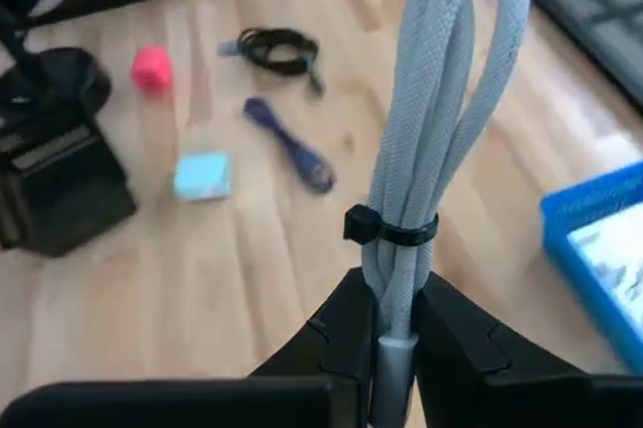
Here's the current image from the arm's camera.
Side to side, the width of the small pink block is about 42 mm.
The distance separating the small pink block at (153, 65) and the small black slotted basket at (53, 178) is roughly 158 mm.
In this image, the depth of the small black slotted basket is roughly 434 mm.
